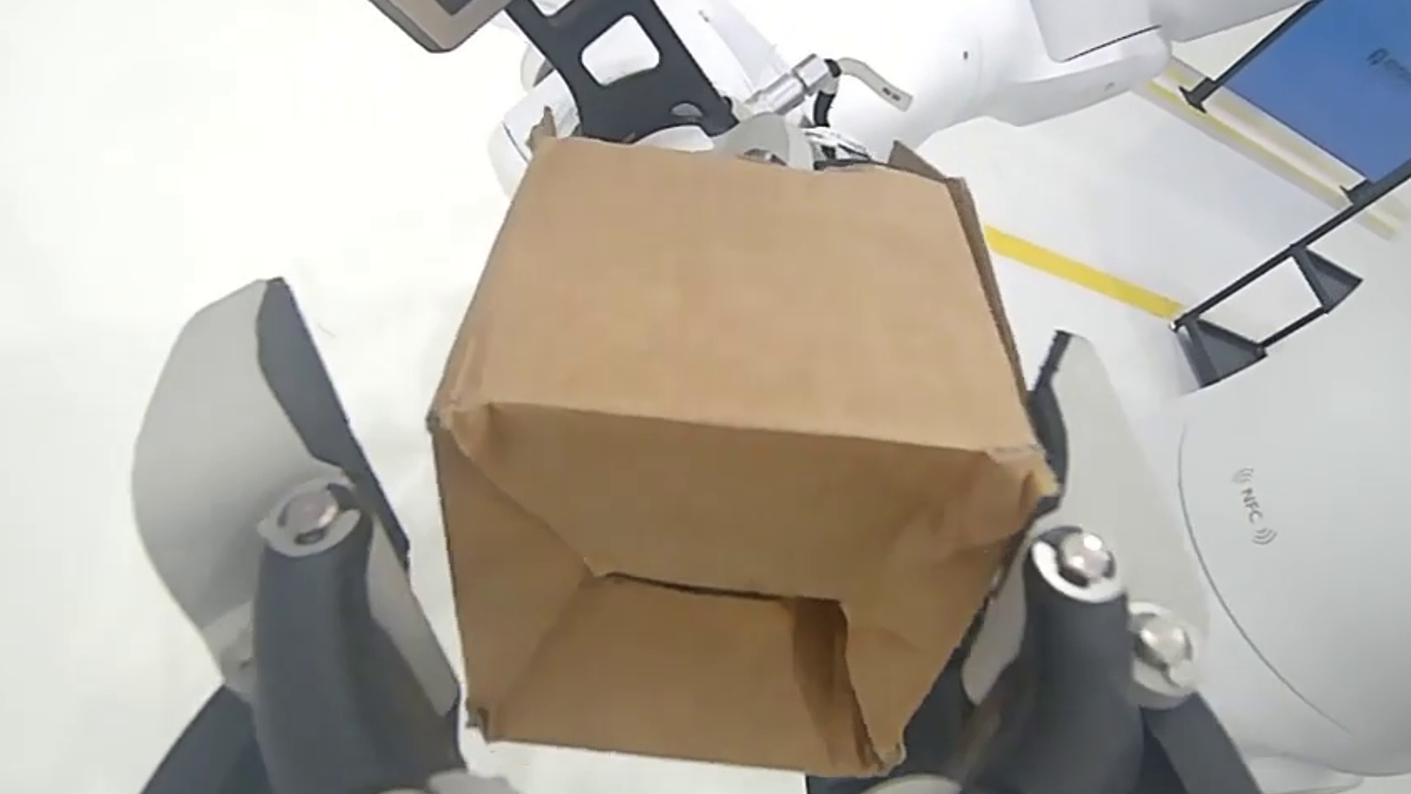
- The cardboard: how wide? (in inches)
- about 2.9 in
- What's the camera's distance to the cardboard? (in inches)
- about 3.8 in
